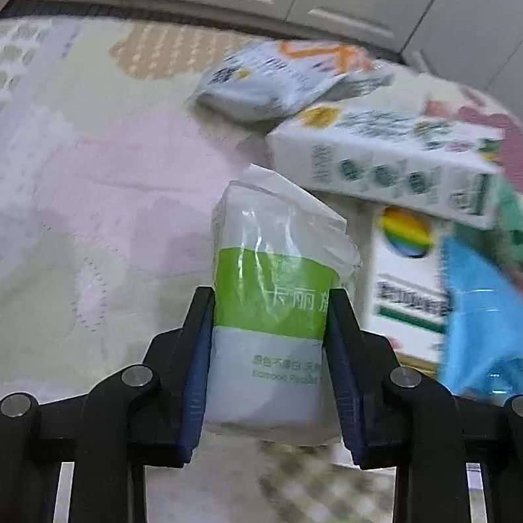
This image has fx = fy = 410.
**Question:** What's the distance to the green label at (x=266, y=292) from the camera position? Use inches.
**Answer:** Around 4.2 in.

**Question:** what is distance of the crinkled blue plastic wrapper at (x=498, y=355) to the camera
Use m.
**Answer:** Around 0.159 m.

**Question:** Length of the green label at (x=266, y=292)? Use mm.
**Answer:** Around 31 mm.

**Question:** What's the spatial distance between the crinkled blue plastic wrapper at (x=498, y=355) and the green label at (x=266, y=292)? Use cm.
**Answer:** Around 12.8 cm.

